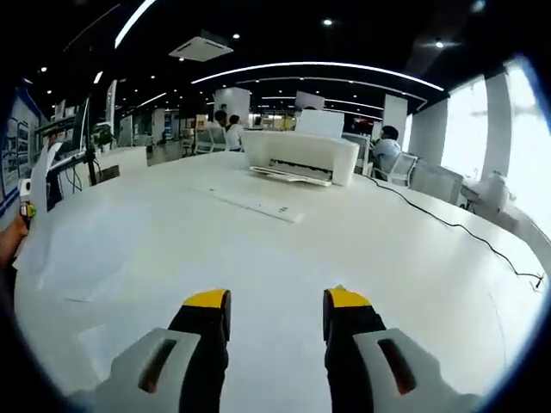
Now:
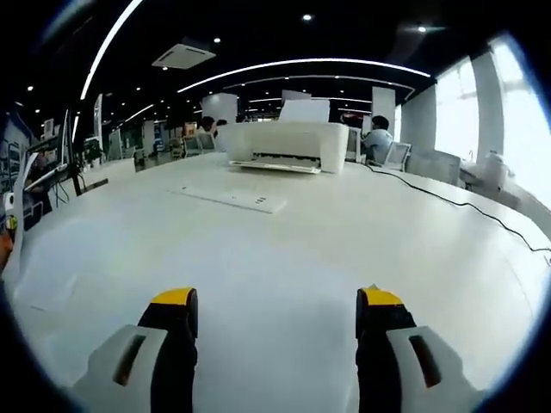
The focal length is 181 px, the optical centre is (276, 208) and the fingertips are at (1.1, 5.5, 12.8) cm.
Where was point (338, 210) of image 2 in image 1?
[346, 223]
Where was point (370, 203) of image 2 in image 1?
[372, 219]
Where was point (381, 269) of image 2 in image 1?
[380, 285]
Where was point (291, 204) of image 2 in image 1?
[307, 215]
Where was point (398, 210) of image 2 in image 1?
[395, 227]
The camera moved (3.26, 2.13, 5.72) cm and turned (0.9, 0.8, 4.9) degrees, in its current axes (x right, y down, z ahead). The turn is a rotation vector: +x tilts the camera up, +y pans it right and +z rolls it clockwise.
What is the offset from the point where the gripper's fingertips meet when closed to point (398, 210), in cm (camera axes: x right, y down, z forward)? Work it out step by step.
In image 1: (395, 227)
Lens distortion: too large to triangulate
Depth ≈ 27.0 cm
Right of the camera ≈ 21.7 cm
Down from the camera ≈ 0.3 cm
From the fingertips = (right, down, depth) - fingertips = (21.7, 0.3, 27.0) - (1.1, 5.5, 12.8) = (20.6, -5.2, 14.2) cm
Is that point where the fingertips would close? no
